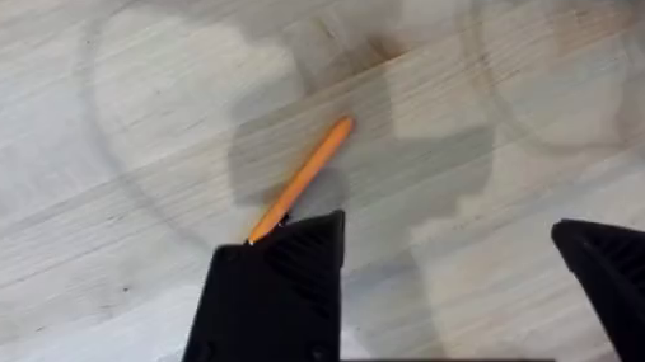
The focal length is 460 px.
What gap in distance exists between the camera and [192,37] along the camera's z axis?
0.983ft

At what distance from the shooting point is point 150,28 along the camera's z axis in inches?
11.64

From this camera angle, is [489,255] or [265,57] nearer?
[265,57]

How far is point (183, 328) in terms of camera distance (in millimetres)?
343

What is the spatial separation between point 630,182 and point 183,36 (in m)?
0.356

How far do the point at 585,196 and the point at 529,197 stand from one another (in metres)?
0.050

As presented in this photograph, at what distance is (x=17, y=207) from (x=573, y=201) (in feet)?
1.320

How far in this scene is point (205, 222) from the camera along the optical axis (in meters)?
0.327

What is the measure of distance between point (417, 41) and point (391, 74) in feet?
0.093

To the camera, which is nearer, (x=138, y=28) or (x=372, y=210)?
(x=138, y=28)

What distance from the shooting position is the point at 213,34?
0.301 metres

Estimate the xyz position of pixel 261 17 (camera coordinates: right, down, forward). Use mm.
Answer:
(-38, -104, 302)

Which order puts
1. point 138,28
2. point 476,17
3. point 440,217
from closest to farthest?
1. point 138,28
2. point 476,17
3. point 440,217

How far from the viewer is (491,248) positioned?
362 mm

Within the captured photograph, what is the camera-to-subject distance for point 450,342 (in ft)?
1.239

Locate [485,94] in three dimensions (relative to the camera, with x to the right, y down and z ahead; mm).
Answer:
(118, -62, 332)

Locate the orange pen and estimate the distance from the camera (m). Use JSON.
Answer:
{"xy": [307, 173], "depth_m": 0.319}

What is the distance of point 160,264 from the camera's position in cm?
33.0
